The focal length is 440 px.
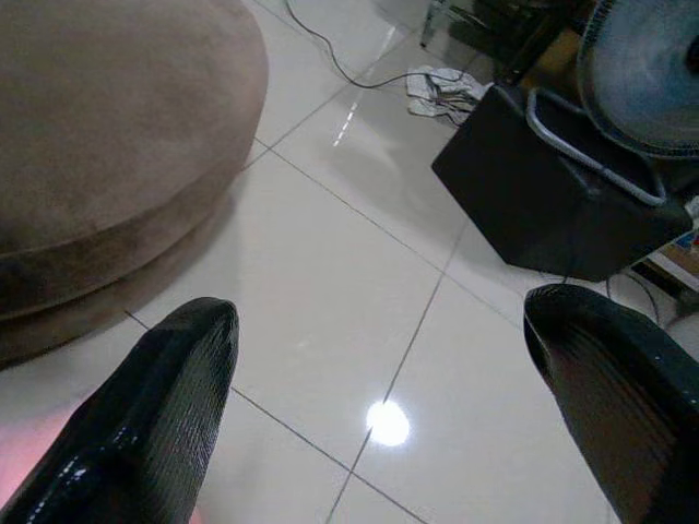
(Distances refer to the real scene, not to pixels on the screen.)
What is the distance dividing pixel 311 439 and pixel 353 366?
16.8cm

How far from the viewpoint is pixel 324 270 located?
1004 millimetres

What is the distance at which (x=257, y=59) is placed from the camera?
732 mm

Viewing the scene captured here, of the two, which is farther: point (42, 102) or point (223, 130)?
point (223, 130)

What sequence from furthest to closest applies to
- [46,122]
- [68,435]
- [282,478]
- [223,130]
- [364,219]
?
1. [364,219]
2. [282,478]
3. [223,130]
4. [46,122]
5. [68,435]

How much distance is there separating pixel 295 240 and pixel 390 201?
0.327 metres

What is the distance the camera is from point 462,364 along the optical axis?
3.312 ft

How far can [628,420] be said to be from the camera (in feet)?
0.228

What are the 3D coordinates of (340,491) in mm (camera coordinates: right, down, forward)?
(-14, 404, 770)

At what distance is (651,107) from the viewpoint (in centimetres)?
95.1

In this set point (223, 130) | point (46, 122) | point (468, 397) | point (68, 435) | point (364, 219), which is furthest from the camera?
point (364, 219)

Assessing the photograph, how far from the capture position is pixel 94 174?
481mm

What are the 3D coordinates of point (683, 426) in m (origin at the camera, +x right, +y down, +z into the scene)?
(0.048, 0.024, 0.064)

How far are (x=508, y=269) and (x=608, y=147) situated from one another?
39.9 cm

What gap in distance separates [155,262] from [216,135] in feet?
0.786

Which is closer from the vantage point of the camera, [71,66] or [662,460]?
[662,460]

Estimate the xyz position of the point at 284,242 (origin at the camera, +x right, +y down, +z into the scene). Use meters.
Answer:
(-0.143, -0.036, 1.001)

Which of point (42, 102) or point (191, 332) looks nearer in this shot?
point (191, 332)

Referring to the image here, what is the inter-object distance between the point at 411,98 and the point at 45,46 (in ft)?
4.031

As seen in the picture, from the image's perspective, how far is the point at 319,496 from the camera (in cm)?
75.5

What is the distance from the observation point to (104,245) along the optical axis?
527 mm

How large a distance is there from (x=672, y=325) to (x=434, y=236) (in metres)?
0.819

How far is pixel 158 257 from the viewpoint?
0.713 m
